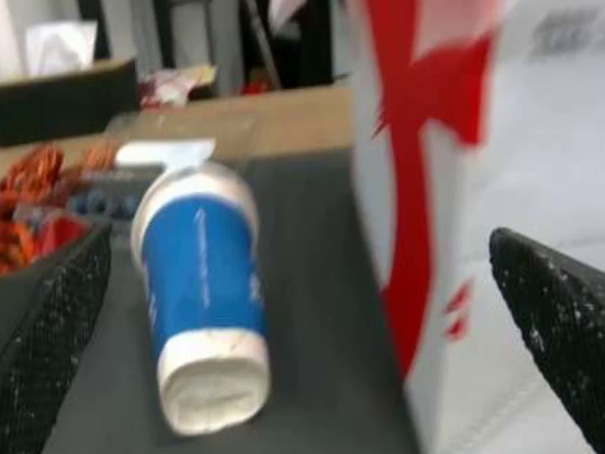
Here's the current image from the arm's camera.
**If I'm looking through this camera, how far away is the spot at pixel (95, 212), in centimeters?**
about 43.7 cm

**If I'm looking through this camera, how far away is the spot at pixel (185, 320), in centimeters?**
about 24.0 cm

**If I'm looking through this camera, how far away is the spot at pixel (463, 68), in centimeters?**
about 15.7 cm

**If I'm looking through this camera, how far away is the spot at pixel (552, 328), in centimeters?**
about 10.0 cm

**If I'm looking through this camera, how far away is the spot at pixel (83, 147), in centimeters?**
about 64.7 cm

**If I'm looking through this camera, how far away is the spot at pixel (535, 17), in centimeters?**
about 15.0 cm

